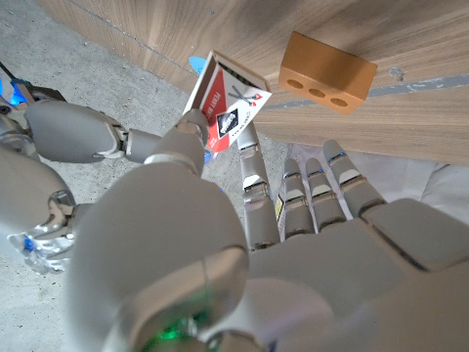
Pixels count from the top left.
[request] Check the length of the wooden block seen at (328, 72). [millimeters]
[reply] 100 mm
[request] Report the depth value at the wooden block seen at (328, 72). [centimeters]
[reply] 23.7 cm
